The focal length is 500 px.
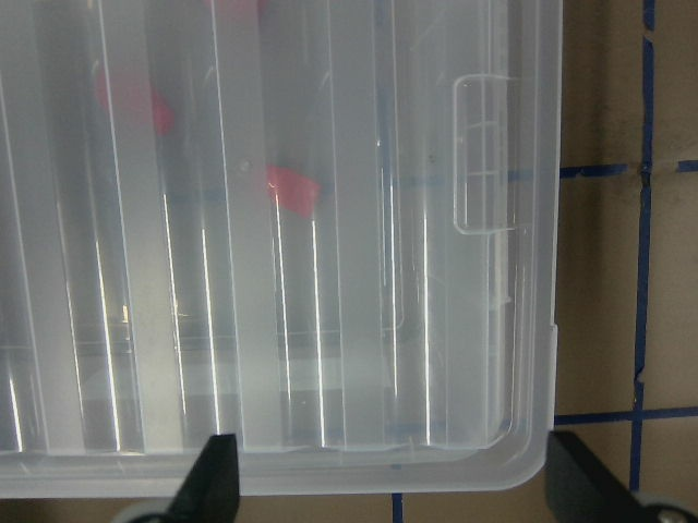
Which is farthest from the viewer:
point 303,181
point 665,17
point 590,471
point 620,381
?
point 620,381

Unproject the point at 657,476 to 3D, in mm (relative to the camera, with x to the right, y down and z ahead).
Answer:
(303, 220, 504)

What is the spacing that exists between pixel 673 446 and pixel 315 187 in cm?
43.9

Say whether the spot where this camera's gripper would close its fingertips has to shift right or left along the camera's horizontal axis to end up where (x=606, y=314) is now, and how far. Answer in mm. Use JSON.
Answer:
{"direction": "right", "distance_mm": 227}

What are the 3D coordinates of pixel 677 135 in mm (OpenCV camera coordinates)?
(290, -110, 452)

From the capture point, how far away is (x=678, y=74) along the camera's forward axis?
0.44 meters

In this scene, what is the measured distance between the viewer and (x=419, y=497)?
1.654 feet

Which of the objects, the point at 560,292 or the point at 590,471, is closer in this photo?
the point at 590,471

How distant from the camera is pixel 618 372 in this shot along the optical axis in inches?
19.15

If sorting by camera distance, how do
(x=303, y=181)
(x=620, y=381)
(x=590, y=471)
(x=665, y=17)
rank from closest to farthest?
(x=590, y=471) < (x=303, y=181) < (x=665, y=17) < (x=620, y=381)

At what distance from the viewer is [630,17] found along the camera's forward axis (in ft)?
1.43

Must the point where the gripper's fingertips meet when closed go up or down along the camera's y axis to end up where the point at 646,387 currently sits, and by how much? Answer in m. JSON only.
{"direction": "down", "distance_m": 0.066}

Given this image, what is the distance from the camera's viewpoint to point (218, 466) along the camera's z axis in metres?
0.13

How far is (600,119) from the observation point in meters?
0.45

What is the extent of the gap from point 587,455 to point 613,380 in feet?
1.35

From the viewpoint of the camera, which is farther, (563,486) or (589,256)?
(589,256)

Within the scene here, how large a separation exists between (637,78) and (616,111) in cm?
3.3

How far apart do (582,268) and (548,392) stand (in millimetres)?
211

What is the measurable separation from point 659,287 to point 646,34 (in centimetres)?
22.8

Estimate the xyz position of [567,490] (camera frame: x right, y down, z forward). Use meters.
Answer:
(0.055, 0.061, 0.131)

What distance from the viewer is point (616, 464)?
502mm

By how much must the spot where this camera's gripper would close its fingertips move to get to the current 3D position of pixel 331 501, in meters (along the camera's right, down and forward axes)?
(-0.036, 0.185, 0.346)

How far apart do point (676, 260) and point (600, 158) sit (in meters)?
0.12

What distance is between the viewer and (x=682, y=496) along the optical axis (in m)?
0.51

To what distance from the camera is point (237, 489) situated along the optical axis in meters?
0.15

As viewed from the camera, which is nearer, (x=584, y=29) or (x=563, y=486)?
(x=563, y=486)

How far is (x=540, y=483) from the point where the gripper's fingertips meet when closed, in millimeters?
415
